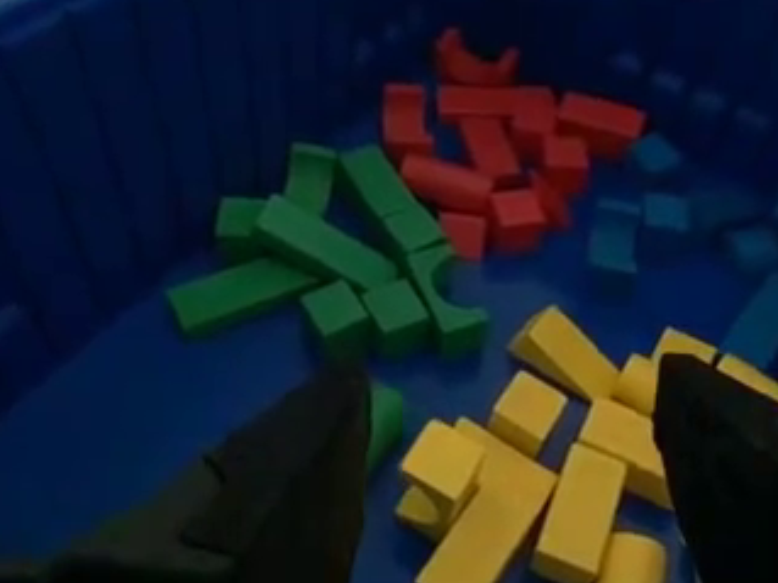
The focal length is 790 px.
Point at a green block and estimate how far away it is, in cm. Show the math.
Pixel: (237, 293)
Opposite edges: (176, 314), (303, 272)
Span in pixels = √((303 - 176)² + (314 - 272)²) = 134 px
Real span ≈ 7.4 cm
Distance = focal length × real span / span in pixels = 790 × 7.4 / 134 = 43.6 cm
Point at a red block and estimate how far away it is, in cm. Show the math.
Pixel: (606, 123)
Opposite edges: (558, 113), (635, 139)
Span in pixels = √((635 - 558)² + (139 - 113)²) = 81 px
Real span ≈ 5.2 cm
Distance = focal length × real span / span in pixels = 790 × 5.2 / 81 = 50.7 cm
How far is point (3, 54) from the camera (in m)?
0.321
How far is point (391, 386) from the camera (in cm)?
42.4
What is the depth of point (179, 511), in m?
0.064
